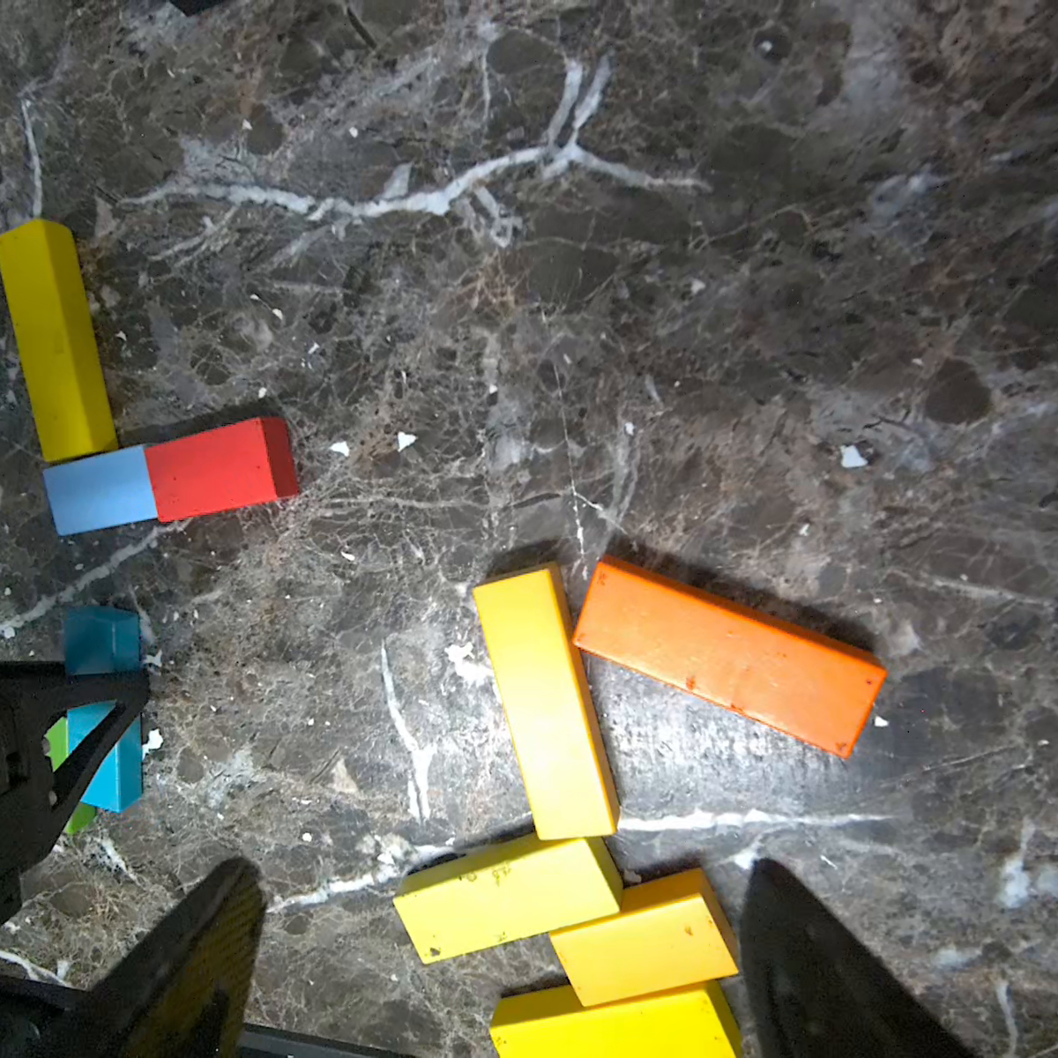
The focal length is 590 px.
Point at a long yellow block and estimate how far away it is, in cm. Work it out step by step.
Position in the image: (53, 338)
Edges: (17, 347), (93, 330)
Span in the image = √((93 - 17)² + (347 - 330)²) = 78 px
Real span ≈ 3.3 cm
Distance = focal length × real span / span in the image = 590 × 3.3 / 78 = 25.0 cm
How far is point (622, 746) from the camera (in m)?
0.21
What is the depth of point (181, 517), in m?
0.24
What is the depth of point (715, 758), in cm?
20.4
